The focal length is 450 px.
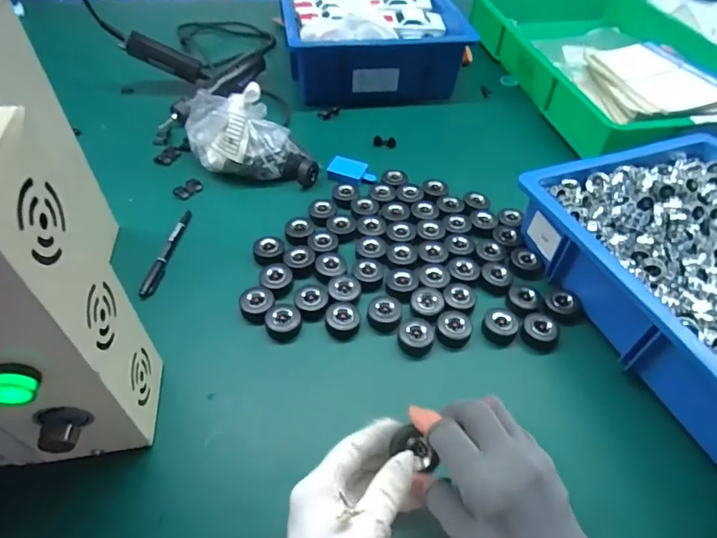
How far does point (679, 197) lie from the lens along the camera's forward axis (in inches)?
20.61

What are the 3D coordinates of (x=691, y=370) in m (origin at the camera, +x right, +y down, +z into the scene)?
(0.286, 0.087, 0.389)

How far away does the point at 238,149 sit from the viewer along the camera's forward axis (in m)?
0.60

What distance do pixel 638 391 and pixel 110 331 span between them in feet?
1.57

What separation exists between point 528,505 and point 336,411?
0.21 m

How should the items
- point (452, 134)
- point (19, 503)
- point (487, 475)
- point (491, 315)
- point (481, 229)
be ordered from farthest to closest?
point (452, 134), point (481, 229), point (491, 315), point (19, 503), point (487, 475)

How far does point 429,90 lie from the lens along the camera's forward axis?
2.588 feet

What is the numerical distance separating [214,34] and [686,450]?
1011 millimetres

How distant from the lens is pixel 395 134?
0.75 meters

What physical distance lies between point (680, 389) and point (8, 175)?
525 millimetres

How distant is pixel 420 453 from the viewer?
348mm

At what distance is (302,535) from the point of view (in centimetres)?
29.4

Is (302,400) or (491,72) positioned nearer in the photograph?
(302,400)

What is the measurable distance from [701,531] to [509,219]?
1.214 ft

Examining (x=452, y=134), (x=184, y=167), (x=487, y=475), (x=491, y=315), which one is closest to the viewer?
(x=487, y=475)

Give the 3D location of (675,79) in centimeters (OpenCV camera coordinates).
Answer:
(49.8, -29.8, 71.2)

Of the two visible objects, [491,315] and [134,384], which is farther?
[491,315]

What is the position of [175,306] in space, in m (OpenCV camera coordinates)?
(-0.201, 0.041, 0.497)

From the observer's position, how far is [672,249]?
0.51 meters

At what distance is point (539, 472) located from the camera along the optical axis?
288 mm

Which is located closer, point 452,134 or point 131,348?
point 131,348

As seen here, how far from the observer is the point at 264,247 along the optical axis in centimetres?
54.4

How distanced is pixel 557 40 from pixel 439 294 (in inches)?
30.55
